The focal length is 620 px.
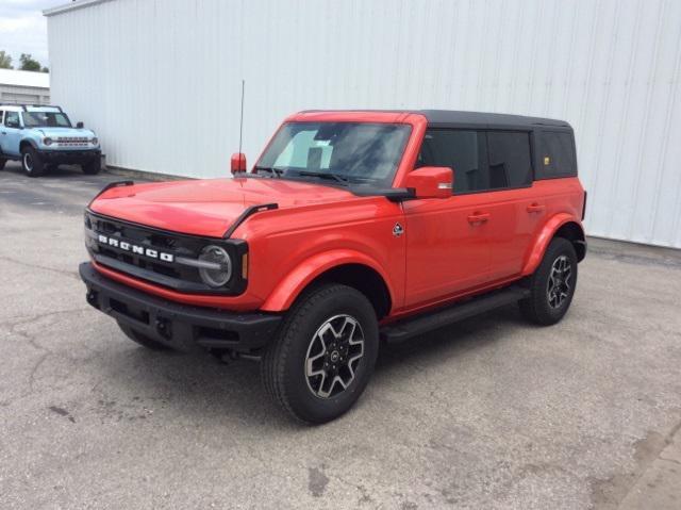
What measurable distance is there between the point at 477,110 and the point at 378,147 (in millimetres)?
6542

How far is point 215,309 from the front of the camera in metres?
3.35

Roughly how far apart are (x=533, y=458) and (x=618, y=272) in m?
5.30

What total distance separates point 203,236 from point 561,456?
2272 mm

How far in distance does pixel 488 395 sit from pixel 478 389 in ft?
0.37

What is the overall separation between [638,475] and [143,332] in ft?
9.20

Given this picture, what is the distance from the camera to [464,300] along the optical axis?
493 cm

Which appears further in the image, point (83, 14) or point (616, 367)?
point (83, 14)

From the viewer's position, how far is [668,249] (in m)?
8.98

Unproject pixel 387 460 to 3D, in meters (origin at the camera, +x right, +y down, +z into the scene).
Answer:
(0.25, 1.09, 3.30)

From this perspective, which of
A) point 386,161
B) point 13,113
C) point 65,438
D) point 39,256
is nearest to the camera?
point 65,438

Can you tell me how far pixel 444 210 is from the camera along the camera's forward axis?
4.34 metres

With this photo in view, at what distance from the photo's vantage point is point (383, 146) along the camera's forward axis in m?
4.36

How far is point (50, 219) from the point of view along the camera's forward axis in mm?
10539

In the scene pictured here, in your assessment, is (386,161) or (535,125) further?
(535,125)

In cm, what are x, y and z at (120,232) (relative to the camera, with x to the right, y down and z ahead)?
(-133, -13, 376)

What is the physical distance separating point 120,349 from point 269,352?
6.00 feet

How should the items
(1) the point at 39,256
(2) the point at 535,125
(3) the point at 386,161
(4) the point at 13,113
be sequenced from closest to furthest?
(3) the point at 386,161 < (2) the point at 535,125 < (1) the point at 39,256 < (4) the point at 13,113

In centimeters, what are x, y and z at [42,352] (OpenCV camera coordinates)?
(-221, 73, 461)

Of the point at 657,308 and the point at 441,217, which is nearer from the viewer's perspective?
the point at 441,217

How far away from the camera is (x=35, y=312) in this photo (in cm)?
553

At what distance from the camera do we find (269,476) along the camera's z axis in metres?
3.12

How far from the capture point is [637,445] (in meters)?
3.57
